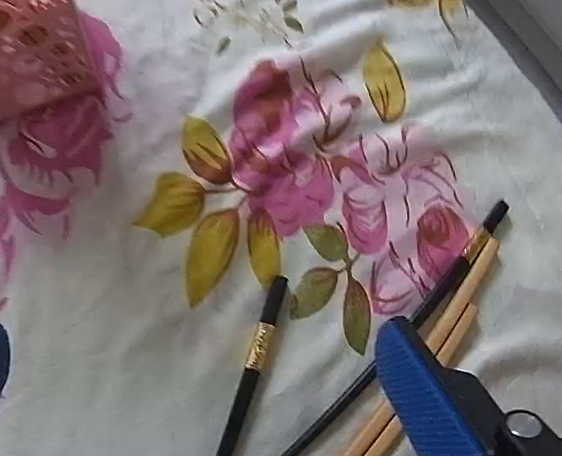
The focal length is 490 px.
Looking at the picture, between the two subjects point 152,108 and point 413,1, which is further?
point 413,1

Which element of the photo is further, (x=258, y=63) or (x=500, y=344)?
(x=258, y=63)

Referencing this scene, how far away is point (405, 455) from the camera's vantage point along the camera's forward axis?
19.4 centimetres

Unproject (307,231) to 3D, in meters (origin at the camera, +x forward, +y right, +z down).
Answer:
(0.220, 0.012, 0.002)

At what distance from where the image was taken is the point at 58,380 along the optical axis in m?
0.18

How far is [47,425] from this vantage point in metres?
0.18

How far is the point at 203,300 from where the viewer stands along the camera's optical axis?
20.3 cm

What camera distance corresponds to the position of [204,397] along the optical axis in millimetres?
191

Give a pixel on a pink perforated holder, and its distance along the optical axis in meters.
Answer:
(5, 21), 0.160 meters

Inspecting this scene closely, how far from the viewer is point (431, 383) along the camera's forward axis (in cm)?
8.9

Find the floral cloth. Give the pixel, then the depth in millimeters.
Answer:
(116, 390), 186 millimeters

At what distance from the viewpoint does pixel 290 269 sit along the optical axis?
8.40 inches

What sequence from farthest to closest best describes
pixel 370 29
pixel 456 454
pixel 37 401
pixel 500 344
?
pixel 370 29
pixel 500 344
pixel 37 401
pixel 456 454

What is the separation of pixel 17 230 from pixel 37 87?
6.9cm

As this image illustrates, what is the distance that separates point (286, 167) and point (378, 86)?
71 mm

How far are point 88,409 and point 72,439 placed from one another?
0.050 feet

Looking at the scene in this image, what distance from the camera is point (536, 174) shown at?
246 millimetres

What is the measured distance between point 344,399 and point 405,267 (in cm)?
6.5

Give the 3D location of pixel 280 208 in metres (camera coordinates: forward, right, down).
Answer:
(0.221, 0.000, -0.009)
